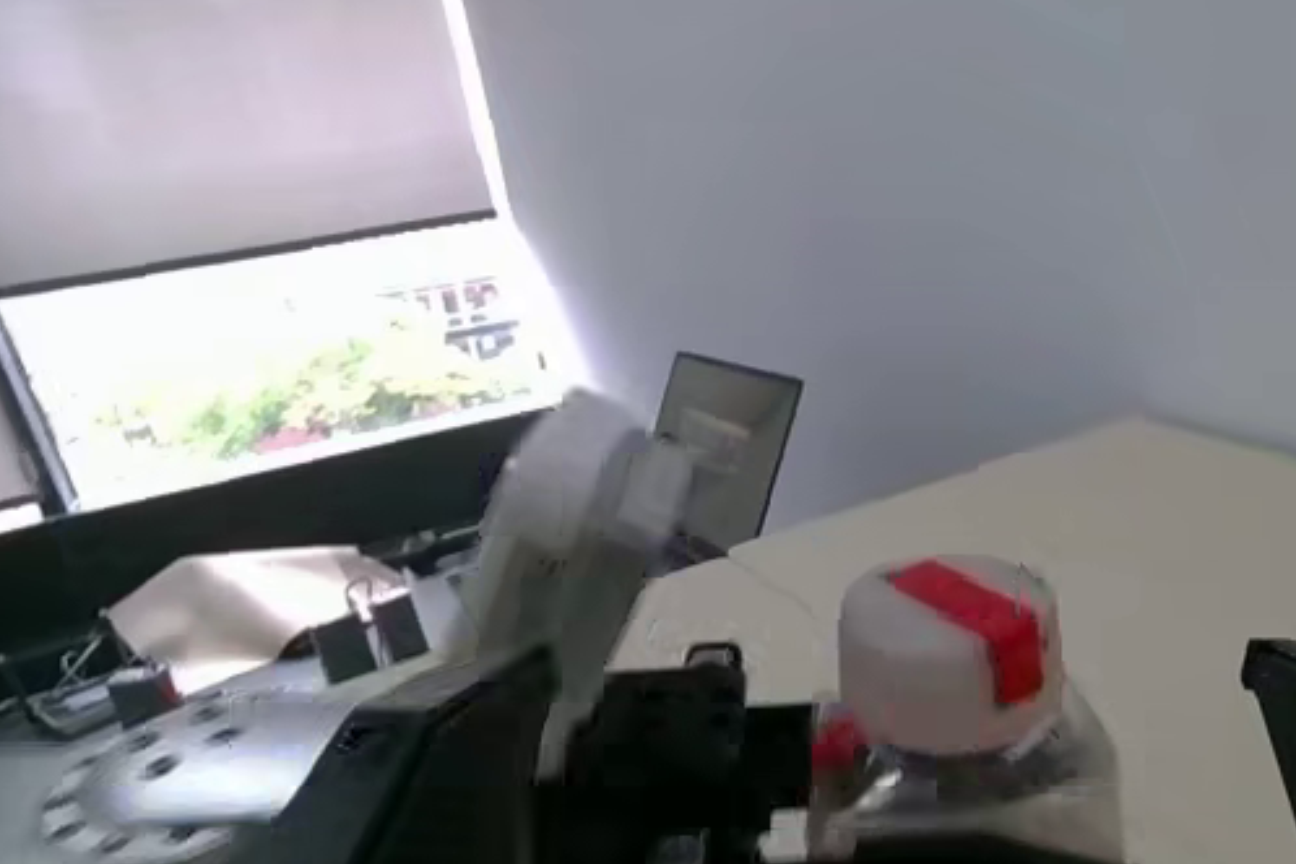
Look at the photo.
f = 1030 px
**Question:** Would turning the camera right swing it toward or away from the bottle @ (1034, 771)?
A: toward B: away from
**Answer:** A

**Question:** To slide the white cap @ (953, 636) to the nearest side edge of the photo, which way should it move, left or right?
A: right B: left
**Answer:** A

**Question:** Which edge of the photo, right or left, is the bottle @ (1034, 771) nearer to?
A: right B: left
**Answer:** A

